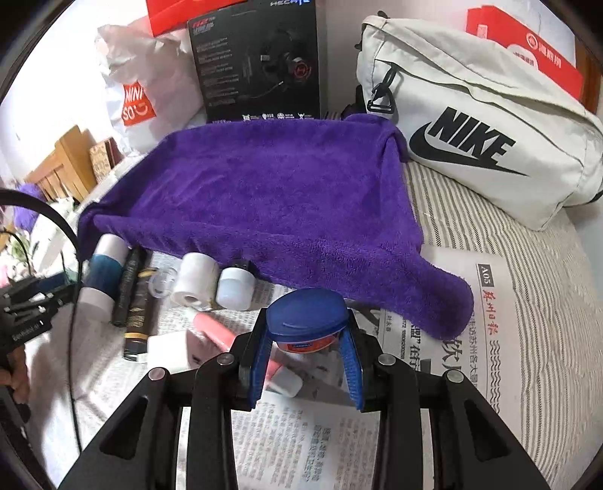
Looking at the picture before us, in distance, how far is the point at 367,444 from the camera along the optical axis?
0.092 metres

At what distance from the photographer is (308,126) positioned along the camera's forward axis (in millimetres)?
260

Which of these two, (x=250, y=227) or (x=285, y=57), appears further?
(x=285, y=57)

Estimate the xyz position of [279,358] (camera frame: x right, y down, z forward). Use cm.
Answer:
(-1.6, 6.1, 12.9)

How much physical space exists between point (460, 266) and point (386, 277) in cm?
8.0

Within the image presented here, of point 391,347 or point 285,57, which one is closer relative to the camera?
point 391,347

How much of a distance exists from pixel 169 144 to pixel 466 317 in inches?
16.28

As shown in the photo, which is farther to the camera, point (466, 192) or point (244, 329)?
point (466, 192)

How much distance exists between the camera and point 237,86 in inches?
11.54

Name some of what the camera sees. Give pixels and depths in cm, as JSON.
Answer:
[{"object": "black headset box", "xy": [260, 63], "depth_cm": 25.8}, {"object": "pink tube", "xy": [214, 332], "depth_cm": 12.5}, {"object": "blue lid", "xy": [306, 314], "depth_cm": 9.8}, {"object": "newspaper", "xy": [490, 339], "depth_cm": 11.6}, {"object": "purple towel", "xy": [271, 196], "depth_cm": 21.4}, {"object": "white charger", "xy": [165, 350], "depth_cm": 10.6}]

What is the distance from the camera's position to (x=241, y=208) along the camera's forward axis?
0.677 feet

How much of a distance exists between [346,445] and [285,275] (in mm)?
112

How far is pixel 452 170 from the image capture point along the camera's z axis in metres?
0.217

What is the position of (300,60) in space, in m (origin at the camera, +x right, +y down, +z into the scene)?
(-0.008, -0.285, 0.248)

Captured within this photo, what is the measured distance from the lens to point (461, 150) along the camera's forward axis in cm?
18.9

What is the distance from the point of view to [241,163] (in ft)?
0.847

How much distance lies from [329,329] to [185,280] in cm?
9.8

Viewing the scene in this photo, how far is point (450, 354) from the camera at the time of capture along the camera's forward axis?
0.385ft
